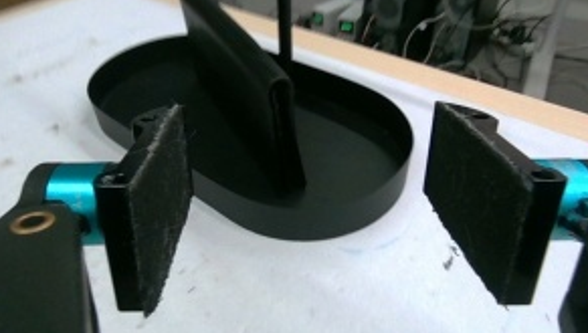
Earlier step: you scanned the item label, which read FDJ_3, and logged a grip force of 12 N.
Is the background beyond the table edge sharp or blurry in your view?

Somewhat blurry

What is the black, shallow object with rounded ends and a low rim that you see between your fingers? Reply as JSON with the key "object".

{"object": "tray"}

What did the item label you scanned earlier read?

The label you scanned read FDJ_3.

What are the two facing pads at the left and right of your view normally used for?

Gripping objects

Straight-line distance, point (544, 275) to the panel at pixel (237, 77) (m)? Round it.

~0.22 metres.

